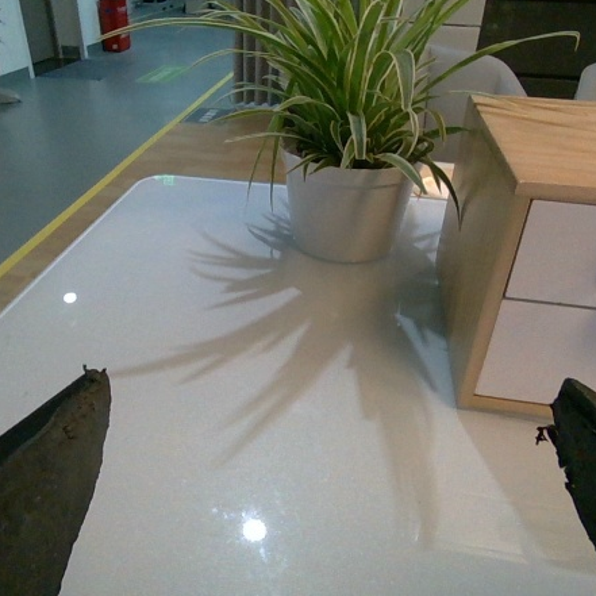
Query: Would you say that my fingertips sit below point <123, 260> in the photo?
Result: yes
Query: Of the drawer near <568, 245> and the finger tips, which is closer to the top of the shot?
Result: the drawer near <568, 245>
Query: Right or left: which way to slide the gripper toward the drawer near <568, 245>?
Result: right
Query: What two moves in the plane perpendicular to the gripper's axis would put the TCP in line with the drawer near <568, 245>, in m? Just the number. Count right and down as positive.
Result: [0.195, 0.097]
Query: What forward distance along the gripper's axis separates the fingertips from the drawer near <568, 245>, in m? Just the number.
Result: 0.259
